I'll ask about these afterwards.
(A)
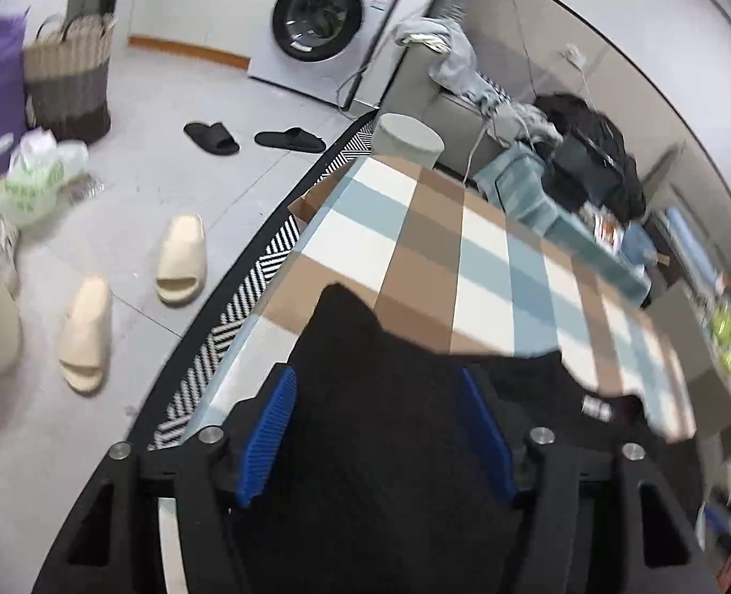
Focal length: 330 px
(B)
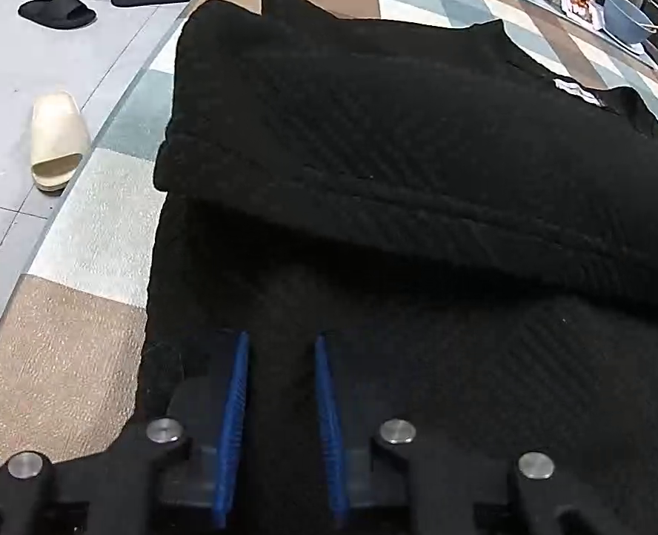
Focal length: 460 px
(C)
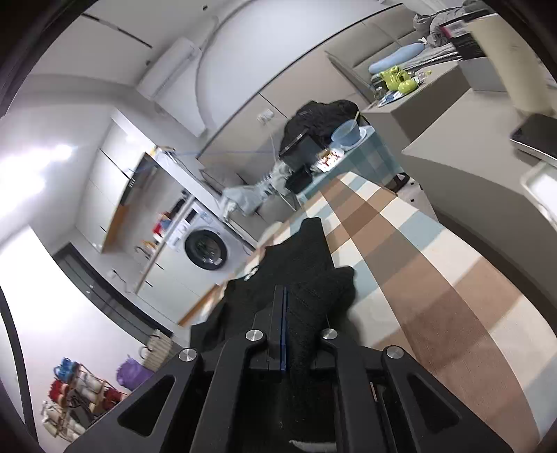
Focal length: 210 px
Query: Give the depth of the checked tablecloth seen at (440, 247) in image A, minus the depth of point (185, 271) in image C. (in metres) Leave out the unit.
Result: -2.23
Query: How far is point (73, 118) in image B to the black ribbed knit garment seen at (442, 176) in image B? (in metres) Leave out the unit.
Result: 0.89
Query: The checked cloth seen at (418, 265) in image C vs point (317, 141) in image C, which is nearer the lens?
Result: checked cloth seen at (418, 265) in image C
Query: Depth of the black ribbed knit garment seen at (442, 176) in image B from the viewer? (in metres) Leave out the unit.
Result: 0.14
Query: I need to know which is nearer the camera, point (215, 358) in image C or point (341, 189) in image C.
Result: point (215, 358) in image C
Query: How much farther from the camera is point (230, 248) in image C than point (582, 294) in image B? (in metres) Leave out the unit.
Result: 2.15
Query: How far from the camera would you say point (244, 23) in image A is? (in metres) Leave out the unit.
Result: 1.40
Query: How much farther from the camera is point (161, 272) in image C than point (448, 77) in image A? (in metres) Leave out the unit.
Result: 1.35
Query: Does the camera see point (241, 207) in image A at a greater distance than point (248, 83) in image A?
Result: Nope
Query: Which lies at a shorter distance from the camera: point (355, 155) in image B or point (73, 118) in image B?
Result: point (355, 155) in image B
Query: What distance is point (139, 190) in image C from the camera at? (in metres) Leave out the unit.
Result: 2.54
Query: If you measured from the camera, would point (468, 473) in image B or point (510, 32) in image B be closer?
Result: point (468, 473) in image B
